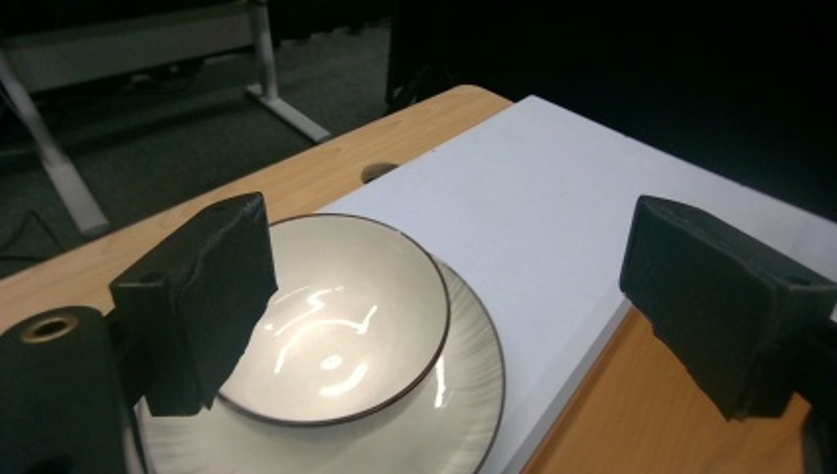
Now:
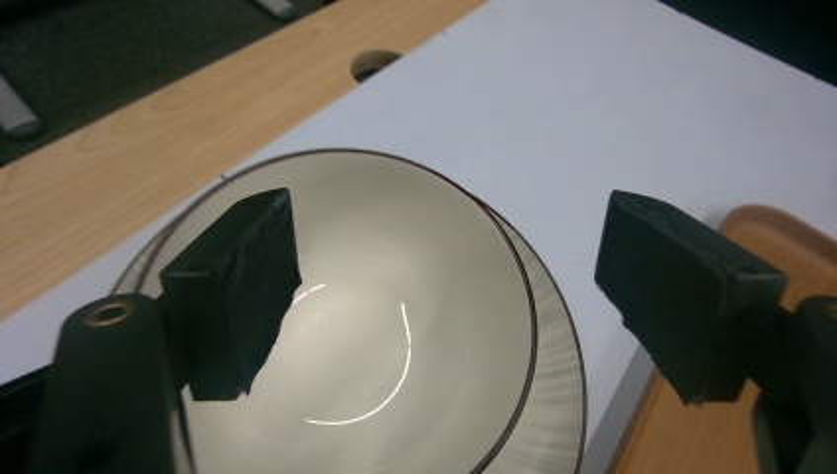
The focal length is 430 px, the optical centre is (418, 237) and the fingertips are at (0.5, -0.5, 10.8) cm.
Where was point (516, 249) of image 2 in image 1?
[441, 273]
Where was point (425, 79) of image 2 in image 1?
[414, 181]
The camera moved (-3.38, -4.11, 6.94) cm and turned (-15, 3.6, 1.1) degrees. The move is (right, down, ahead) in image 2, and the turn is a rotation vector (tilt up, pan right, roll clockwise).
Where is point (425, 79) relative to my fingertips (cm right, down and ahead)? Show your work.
Match in image 1: (414, 181)
Lens distortion: small
Corrected for the turn = (414, 181) rotated by (15, -3.6, -1.1) degrees = (383, 60)
Shift in x = 383 − 425 = -42 px
Pixels from centre = 383 − 418 = -35 px
Depth = (focal length × move right − pixels from centre × move ahead) ÷ shift = (430 × (-3.38) − (-35) × 6.94) ÷ (-42) = (-1453.4 − (-242.9)) ÷ (-42) = -1210.5 ÷ (-42) = 28.8 cm
Right of the camera = (x − centre x) × depth ÷ focal length = (425 − 418) × 28.8 ÷ 430 = 0.5 cm
Down from the camera = (y − centre y) × depth ÷ focal length = (79 − 237) × 28.8 ÷ 430 = -10.6 cm
Offset = (right, down, depth) − fingertips = (0.5, -10.6, 28.8) − (0.5, -0.5, 10.8) = (0.0, -10.1, 18.0) cm
Would closing now pinch that exact spot? no
